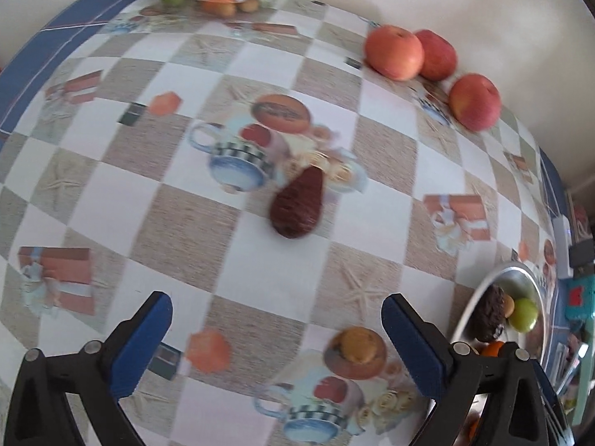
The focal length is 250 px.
Query: Determine the physical width of the pear-shaped dried fruit at (x=296, y=207). I need it in cm. No need to be exact. Answer in a sentence.
Result: Width-wise, the pear-shaped dried fruit at (x=296, y=207) comes in at 4 centimeters.
Query: i need the depth for the pear-shaped dried fruit at (x=296, y=207)
I need it in cm. No need to be exact. Answer in a sentence.
Result: The pear-shaped dried fruit at (x=296, y=207) is at a depth of 15 centimeters.
